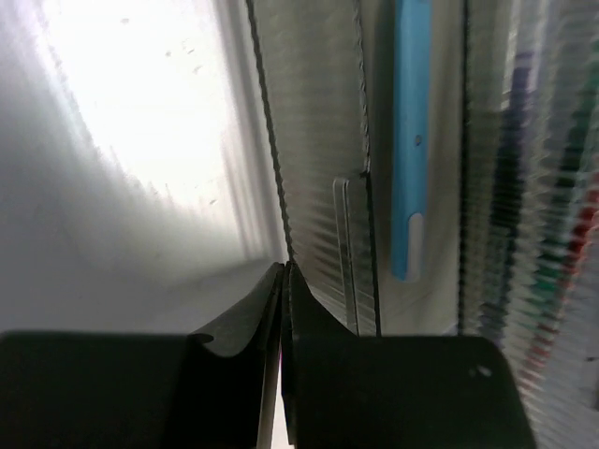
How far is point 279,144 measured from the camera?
14.1 cm

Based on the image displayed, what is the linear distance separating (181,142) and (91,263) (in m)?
0.049

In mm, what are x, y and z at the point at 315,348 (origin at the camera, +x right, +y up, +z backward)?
(1, -11, -33)

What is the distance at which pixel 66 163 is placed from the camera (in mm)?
106

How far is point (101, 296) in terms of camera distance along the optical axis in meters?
0.121

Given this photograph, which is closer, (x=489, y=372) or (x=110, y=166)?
(x=489, y=372)

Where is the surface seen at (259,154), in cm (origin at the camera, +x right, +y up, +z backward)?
(-1.5, 2.9, -14.1)

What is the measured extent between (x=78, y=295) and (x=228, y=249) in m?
0.053

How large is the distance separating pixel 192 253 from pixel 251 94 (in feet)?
0.205

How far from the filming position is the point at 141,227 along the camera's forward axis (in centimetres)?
12.3

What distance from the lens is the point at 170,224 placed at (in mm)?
128

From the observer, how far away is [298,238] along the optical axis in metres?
0.156

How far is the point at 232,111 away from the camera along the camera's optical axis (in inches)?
5.14

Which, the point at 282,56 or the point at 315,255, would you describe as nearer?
the point at 282,56

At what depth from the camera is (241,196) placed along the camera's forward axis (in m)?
0.141

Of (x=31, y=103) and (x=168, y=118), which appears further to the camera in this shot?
(x=168, y=118)
